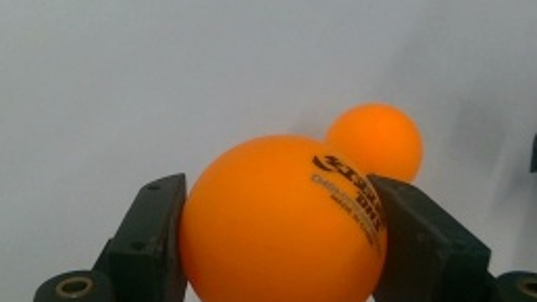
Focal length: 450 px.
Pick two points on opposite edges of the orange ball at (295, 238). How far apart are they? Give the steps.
True size ≈ 4.0 cm
Edges: (182, 238), (386, 238)
Size in pixels = 386 - 182 = 204 px
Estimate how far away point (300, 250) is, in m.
0.080
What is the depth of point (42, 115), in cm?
18.3
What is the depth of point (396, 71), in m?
0.247
